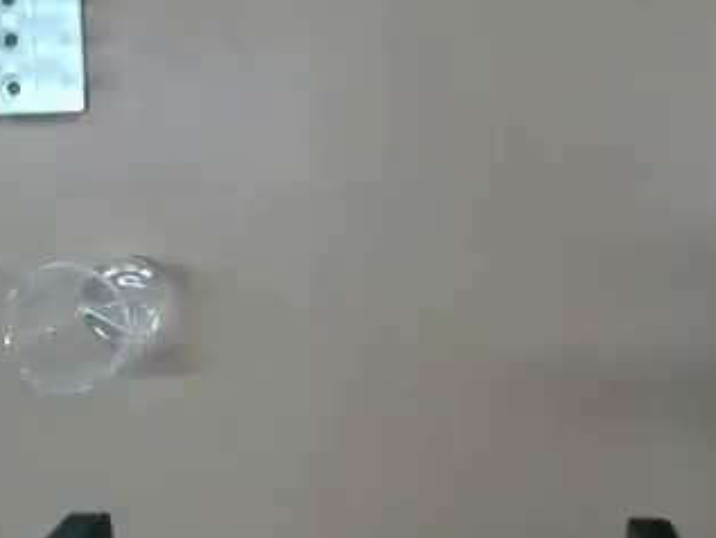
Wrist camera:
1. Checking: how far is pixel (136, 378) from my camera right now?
63.6 centimeters
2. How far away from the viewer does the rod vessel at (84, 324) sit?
63.6 centimeters
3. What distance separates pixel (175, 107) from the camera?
61.4 centimeters
